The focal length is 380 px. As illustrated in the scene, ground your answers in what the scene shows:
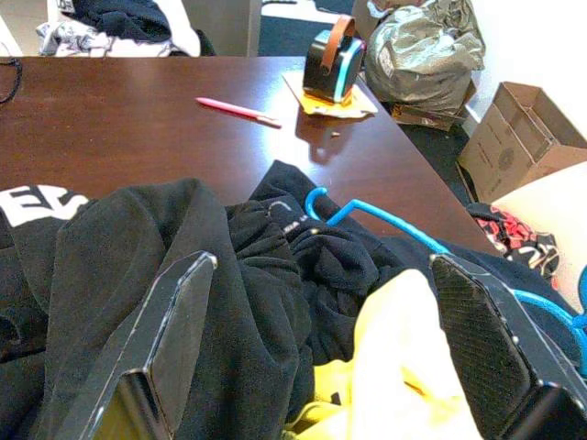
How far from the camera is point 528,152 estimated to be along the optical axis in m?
1.293

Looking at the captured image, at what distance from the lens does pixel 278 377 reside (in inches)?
5.88

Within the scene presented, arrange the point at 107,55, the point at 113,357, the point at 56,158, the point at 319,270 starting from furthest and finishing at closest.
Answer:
1. the point at 107,55
2. the point at 56,158
3. the point at 319,270
4. the point at 113,357

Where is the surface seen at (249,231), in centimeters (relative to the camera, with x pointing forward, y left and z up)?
(26.3, 3.3, -1.0)

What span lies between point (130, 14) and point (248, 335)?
0.920 m

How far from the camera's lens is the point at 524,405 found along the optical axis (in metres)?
0.067

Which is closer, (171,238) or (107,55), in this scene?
(171,238)

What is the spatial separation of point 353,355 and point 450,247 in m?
0.222

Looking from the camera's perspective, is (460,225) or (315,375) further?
(460,225)

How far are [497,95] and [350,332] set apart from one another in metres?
1.605

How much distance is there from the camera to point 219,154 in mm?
458

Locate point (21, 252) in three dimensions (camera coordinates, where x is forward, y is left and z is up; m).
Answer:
(0.217, 0.160, -0.020)

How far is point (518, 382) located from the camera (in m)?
0.068

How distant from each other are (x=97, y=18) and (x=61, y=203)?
75.6 centimetres

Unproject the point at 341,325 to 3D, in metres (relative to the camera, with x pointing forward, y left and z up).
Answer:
(0.222, -0.028, -0.064)

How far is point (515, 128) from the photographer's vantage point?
136.9 cm

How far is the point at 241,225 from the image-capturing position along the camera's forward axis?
10.53 inches

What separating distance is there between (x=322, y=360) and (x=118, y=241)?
0.432 ft

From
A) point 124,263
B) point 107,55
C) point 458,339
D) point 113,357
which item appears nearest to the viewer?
point 113,357

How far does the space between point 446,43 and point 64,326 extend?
6.038ft

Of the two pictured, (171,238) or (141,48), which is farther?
(141,48)

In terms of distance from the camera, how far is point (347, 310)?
0.767 ft

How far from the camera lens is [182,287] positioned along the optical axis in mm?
87
